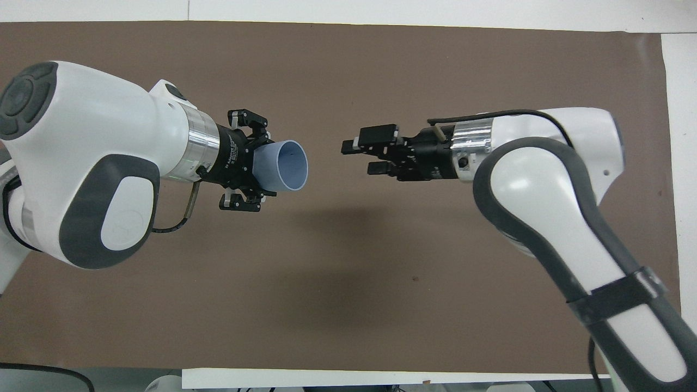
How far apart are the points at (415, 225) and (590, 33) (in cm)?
62.3
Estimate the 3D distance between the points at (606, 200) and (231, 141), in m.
0.837
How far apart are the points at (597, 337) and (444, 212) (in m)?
0.556
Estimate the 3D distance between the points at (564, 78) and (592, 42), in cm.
11.2
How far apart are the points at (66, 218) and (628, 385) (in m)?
0.466
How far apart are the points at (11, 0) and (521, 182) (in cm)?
120.6
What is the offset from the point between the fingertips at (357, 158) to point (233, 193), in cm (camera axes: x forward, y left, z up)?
-9.9, 17.3, -5.7
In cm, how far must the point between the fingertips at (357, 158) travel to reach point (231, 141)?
22.0
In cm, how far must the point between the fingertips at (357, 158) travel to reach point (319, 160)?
26.4
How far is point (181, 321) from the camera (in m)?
0.816
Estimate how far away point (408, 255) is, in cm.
84.3
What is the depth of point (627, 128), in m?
0.873
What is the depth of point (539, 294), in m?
0.838
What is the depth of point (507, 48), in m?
0.885
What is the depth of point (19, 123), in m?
0.274
